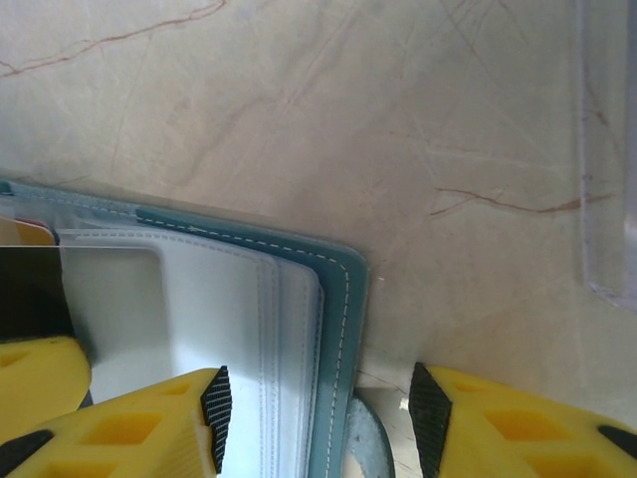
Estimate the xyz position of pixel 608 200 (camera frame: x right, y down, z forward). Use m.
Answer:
(0.049, -0.007, 0.064)

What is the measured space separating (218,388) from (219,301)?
0.074ft

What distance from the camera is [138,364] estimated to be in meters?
0.115

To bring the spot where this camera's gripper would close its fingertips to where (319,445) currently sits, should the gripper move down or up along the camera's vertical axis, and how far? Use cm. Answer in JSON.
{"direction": "down", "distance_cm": 2.1}

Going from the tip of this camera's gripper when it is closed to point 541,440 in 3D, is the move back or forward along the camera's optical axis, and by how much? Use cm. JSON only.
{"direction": "back", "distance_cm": 3.2}

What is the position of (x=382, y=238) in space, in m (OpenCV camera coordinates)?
(0.014, 0.000, 0.081)

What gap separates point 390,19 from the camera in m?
0.064

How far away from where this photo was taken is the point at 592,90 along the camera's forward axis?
0.059 meters

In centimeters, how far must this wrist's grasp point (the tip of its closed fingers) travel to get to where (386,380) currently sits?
1.6

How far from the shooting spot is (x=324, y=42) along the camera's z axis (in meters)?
0.069

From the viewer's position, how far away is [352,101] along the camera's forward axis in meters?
0.072

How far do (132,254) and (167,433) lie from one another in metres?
0.054

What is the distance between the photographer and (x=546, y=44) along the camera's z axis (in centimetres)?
5.9

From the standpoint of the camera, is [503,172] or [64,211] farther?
[64,211]

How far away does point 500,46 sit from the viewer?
61mm

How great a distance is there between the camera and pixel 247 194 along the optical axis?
0.285ft

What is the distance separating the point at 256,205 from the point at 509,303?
0.056 metres

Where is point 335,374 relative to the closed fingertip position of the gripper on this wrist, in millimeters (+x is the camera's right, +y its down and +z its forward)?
(4, -2, 4)

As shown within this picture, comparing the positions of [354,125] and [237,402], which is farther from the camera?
[237,402]

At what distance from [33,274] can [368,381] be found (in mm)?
93

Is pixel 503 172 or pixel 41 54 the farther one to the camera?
pixel 41 54

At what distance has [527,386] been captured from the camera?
8.4 centimetres

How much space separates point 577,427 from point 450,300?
29 mm

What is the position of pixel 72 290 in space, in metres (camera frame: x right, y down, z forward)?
(-0.067, 0.014, 0.108)

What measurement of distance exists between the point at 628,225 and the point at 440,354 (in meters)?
0.043
